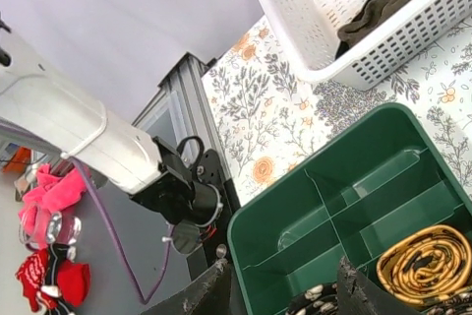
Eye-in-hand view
[INFO] fingertips to the green tray near (381, 153): 301 mm.
